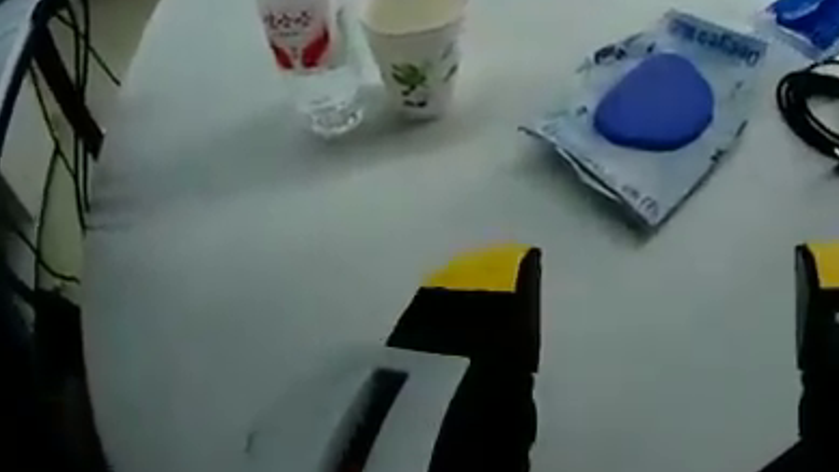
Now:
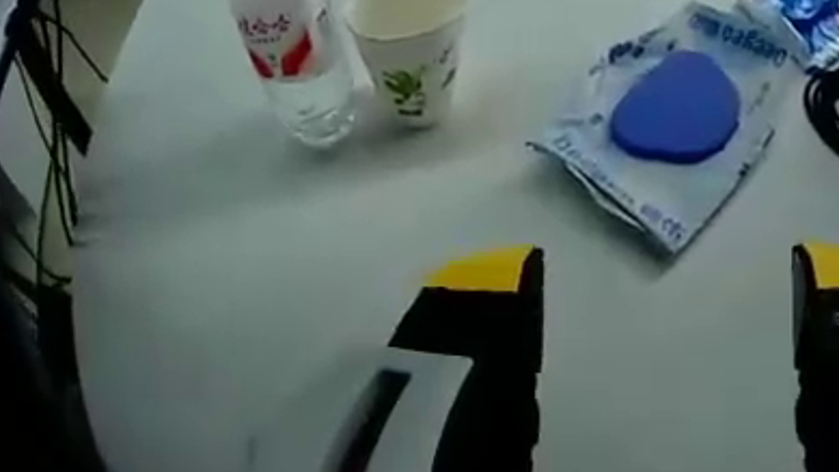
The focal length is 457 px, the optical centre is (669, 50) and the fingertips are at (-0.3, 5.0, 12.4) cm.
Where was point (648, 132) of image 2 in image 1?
[629, 123]
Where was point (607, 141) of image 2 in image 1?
[591, 130]
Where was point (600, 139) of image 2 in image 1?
[586, 127]
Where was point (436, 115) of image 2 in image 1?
[438, 107]
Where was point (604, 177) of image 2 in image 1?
[590, 159]
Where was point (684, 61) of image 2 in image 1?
[662, 62]
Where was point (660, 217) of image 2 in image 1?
[639, 195]
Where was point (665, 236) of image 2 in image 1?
[644, 211]
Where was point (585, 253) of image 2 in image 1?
[572, 227]
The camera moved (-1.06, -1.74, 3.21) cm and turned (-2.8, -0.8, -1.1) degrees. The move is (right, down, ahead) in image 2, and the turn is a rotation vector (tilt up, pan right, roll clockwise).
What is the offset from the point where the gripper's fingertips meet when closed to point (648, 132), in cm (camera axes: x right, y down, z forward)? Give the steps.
Same point in image 1: (629, 123)
Lens distortion: small
With the camera's turn undone = (629, 123) rotated by (2.8, 0.8, 1.1) degrees = (634, 99)
Parallax in y = 99 - 132 = -33 px
Pixels from centre = 99 - 50 = 49 px
Depth = (focal length · move down - pixels from centre · move ahead) / parallax = (457 · (-1.74) - 49 · 3.21) / (-33) = (-795.18 - 157.29) / (-33) = -952.47 / (-33) = 28.9 cm
Right of the camera = (x - centre x) · depth / focal length = (648 - 669) · 28.9 / 457 = -1.3 cm
Down from the camera = (y - centre y) · depth / focal length = (132 - 50) · 28.9 / 457 = 5.2 cm
From the fingertips = (right, down, depth) - fingertips = (-1.3, 5.2, 28.9) - (-0.3, 5.0, 12.4) = (-1.0, 0.2, 16.5) cm
If I closed now, would that point be between the fingertips? no
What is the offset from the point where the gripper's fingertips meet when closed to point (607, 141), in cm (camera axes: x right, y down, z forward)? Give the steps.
Same point in image 1: (591, 130)
Lens distortion: small
With the camera's turn undone = (591, 130) rotated by (2.8, 0.8, 1.1) degrees = (597, 106)
Parallax in y = 106 - 141 = -35 px
Pixels from centre = 106 - 50 = 56 px
Depth = (focal length · move down - pixels from centre · move ahead) / parallax = (457 · (-1.74) - 56 · 3.21) / (-35) = (-795.18 - 179.76) / (-35) = -974.94 / (-35) = 27.9 cm
Right of the camera = (x - centre x) · depth / focal length = (607 - 669) · 27.9 / 457 = -3.8 cm
Down from the camera = (y - centre y) · depth / focal length = (141 - 50) · 27.9 / 457 = 5.6 cm
From the fingertips = (right, down, depth) - fingertips = (-3.8, 5.6, 27.9) - (-0.3, 5.0, 12.4) = (-3.5, 0.6, 15.5) cm
If I closed now, would that point be between the fingertips? no
